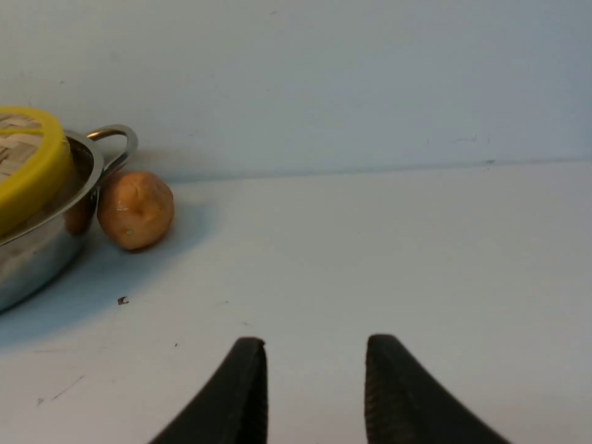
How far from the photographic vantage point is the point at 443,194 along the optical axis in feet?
1.67

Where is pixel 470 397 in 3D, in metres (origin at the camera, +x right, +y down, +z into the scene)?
(0.092, 0.093, 0.297)

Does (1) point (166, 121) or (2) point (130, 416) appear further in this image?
(1) point (166, 121)

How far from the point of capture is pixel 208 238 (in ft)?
1.52

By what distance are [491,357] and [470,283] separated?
0.243 feet

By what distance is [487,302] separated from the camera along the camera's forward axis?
0.37m

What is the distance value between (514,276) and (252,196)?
24.5 cm

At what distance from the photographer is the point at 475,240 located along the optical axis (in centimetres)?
43.5

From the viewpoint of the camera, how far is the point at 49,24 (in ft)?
1.65

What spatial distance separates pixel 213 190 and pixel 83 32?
18.4cm

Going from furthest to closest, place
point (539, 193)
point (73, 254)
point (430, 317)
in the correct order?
point (539, 193) > point (73, 254) > point (430, 317)

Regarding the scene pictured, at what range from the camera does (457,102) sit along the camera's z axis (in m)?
0.53

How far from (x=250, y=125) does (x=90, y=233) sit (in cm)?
18.2

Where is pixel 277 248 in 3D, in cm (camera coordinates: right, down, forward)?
(-1.5, 2.1, 44.6)

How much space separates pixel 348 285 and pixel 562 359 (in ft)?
0.46

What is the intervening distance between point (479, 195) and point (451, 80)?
0.360ft

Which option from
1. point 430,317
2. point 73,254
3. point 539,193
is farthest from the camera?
point 539,193

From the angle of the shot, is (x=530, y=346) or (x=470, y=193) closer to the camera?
(x=530, y=346)

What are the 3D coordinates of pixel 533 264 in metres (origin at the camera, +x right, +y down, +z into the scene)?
(0.169, 0.030, 0.401)

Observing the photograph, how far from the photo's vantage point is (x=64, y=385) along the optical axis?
0.33 m

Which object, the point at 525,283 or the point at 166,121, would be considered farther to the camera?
the point at 166,121

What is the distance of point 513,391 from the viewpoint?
299 mm

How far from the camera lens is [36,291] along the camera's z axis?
411mm
